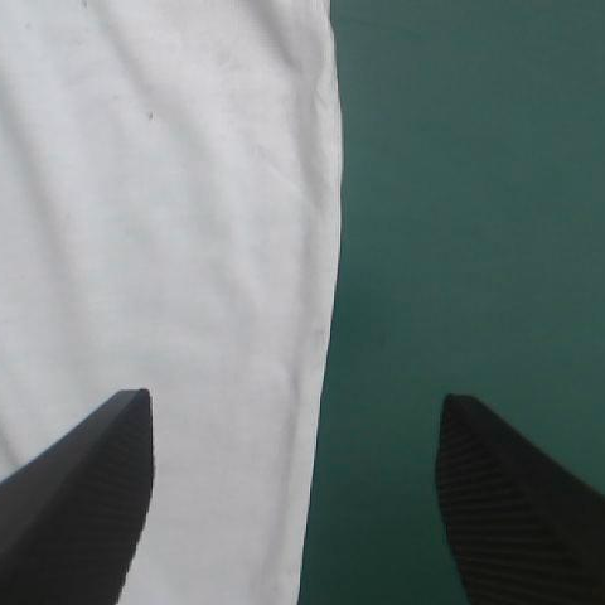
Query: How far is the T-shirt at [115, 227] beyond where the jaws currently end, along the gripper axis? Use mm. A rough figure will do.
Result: 155 mm
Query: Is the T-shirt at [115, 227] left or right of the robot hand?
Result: left
